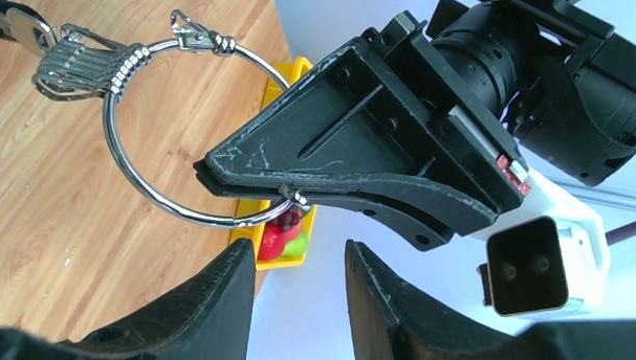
Along the optical axis, the spot at pixel <93, 130> is offset behind the spot at pixel <18, 185> by 6.6 cm.
From where the picture was taken, the spot at pixel <538, 38> is about 25.2 cm away.
The spot at pixel <496, 99> has a depth from the camera of 23.3 cm.
Along the camera's viewing axis, the spot at pixel <163, 117> is 56.3 cm out.
The image puts the spot at pixel <565, 23> at a depth of 23.5 cm.
The distance from the camera to the spot at pixel <238, 196> is 17.3 cm.
The straight-line distance between the spot at pixel <238, 196> and the spot at pixel <18, 185> is 33.2 cm.
